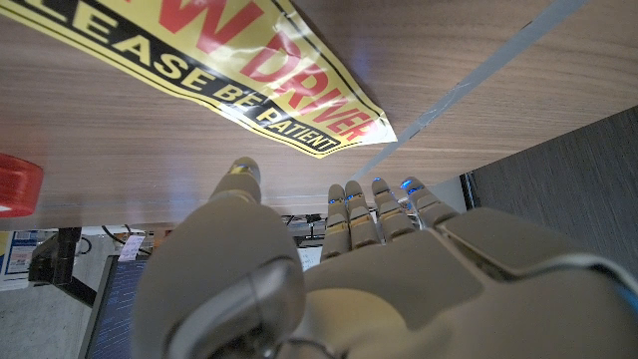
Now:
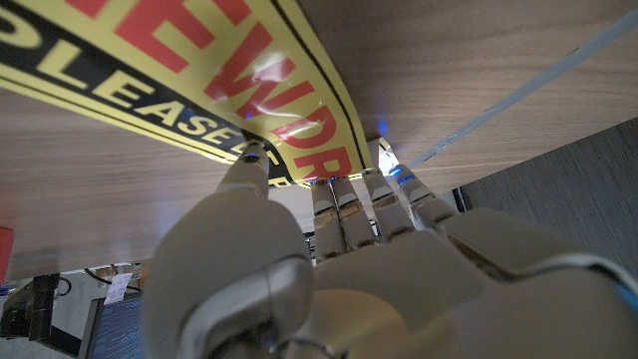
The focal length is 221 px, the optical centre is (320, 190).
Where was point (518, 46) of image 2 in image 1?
[471, 16]
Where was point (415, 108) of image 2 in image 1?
[386, 74]
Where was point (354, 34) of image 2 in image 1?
out of view
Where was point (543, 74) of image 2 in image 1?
[506, 48]
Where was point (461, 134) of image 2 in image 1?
[439, 109]
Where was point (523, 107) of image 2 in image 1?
[497, 84]
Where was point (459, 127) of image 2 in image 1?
[435, 100]
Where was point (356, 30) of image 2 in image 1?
out of view
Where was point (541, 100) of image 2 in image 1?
[513, 78]
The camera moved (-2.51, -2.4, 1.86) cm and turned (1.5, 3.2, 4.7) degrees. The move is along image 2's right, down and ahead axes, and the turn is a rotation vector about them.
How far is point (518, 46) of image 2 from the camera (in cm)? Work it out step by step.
Same point in image 1: (471, 16)
Lens distortion: small, but non-square pixels can throw off triangulation
Depth: about 9.7 cm
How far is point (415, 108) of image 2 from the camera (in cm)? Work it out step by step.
Same point in image 1: (386, 74)
Lens distortion: small, but non-square pixels can throw off triangulation
Depth: about 12.5 cm
